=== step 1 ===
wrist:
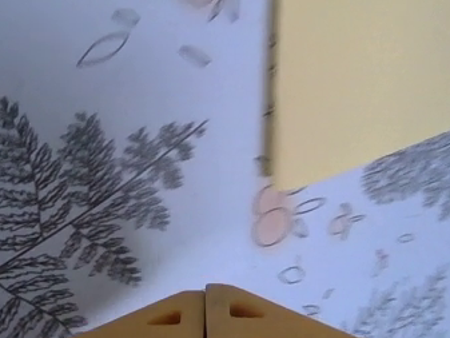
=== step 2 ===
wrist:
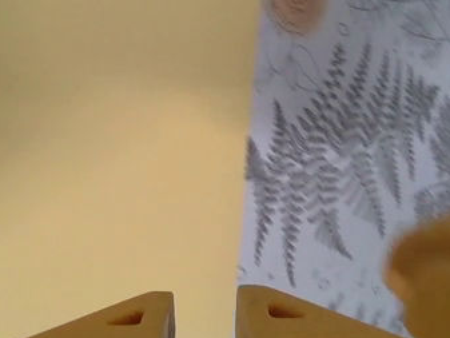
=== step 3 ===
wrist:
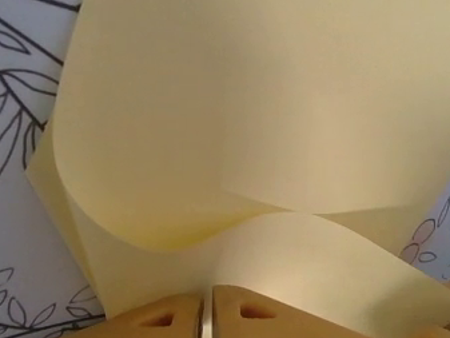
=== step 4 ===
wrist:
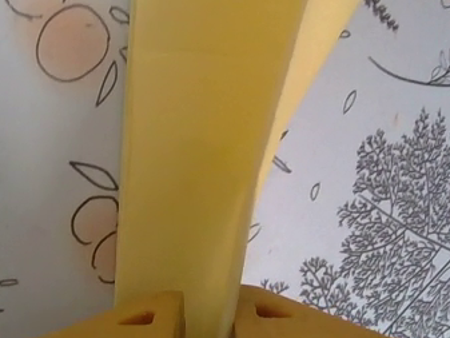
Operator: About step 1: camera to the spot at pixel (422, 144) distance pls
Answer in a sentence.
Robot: The spot at pixel (422, 144) sits 0.15 m from the camera.
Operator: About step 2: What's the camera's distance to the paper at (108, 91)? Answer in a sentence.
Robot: The camera sees the paper at (108, 91) at a depth of 0.14 m.
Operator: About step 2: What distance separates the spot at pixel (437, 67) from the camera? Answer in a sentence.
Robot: The z-distance from the camera to the spot at pixel (437, 67) is 0.29 m.
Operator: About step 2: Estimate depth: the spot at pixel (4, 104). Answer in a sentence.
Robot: The depth of the spot at pixel (4, 104) is 0.12 m.
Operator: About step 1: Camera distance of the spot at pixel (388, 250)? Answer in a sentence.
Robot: From where the picture was taken, the spot at pixel (388, 250) is about 0.16 m away.
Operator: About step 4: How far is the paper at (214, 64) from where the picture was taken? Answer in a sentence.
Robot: Relative to the camera, the paper at (214, 64) sits at a depth of 0.09 m.
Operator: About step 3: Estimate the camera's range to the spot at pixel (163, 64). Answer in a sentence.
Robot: Looking through the camera, the spot at pixel (163, 64) is about 0.07 m away.
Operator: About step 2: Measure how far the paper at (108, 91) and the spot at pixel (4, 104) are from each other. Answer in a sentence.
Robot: The paper at (108, 91) and the spot at pixel (4, 104) sit about 0.03 m from each other.
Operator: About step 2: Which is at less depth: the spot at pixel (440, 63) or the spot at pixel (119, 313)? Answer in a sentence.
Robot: For the spot at pixel (440, 63) versus the spot at pixel (119, 313), closer to the camera is the spot at pixel (119, 313).
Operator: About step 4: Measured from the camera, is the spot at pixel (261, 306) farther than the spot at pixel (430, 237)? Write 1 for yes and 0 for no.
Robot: 0
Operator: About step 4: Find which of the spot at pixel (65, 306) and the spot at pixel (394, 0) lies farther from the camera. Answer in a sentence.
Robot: Of the spot at pixel (65, 306) and the spot at pixel (394, 0), the camera is farther from the spot at pixel (394, 0).
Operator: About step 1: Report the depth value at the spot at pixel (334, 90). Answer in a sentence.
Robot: The spot at pixel (334, 90) sits 0.12 m from the camera.
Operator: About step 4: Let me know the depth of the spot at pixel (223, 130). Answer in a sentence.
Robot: The range from the camera to the spot at pixel (223, 130) is 0.09 m.
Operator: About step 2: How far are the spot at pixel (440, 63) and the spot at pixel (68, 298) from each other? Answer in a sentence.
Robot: Going straight from the spot at pixel (440, 63) to the spot at pixel (68, 298) covers 0.23 m.
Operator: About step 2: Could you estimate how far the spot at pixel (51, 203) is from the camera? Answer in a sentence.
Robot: The spot at pixel (51, 203) sits 0.13 m from the camera.
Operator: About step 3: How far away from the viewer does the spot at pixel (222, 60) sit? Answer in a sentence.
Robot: The distance from the camera to the spot at pixel (222, 60) is 0.07 m.
